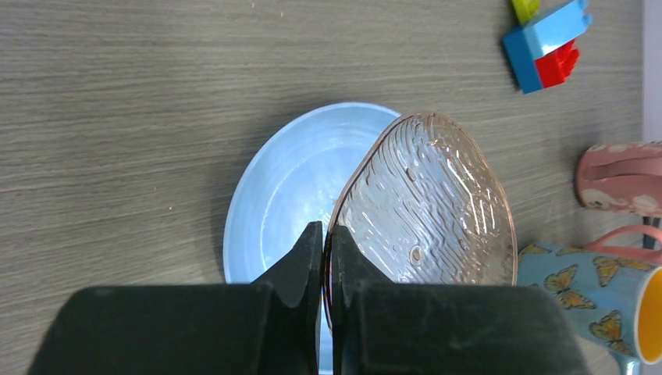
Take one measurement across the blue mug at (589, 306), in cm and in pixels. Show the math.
Actual size ≈ 7.9 cm
Edges: (583, 337), (601, 253)
Size in pixels = √((601 − 583)² + (337 − 253)²) = 86 px
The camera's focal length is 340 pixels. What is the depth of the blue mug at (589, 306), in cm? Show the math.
Distance = focal length × actual size ÷ size in pixels = 340 × 7.9 ÷ 86 = 31.2 cm
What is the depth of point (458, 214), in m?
0.188
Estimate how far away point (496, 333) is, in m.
0.031
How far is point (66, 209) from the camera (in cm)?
19.1
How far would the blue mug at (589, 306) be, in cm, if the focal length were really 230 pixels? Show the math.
Distance = focal length × actual size ÷ size in pixels = 230 × 7.9 ÷ 86 = 21.1 cm
